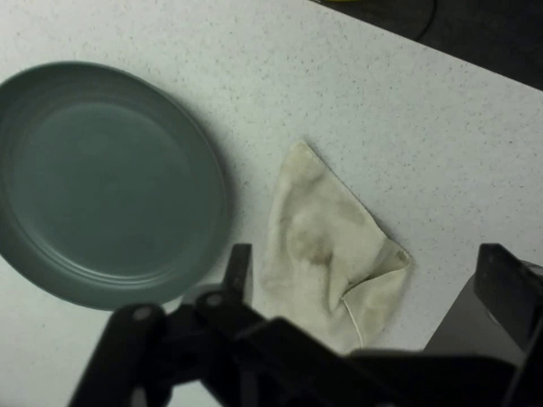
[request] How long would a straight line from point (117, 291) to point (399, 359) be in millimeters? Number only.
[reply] 422
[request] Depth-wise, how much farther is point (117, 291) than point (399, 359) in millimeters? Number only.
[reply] 367
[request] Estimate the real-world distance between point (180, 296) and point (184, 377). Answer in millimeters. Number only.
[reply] 357
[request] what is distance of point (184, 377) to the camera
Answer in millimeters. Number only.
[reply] 117
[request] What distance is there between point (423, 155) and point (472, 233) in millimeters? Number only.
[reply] 97
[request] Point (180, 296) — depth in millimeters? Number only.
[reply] 462
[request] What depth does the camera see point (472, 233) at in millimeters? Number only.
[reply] 407
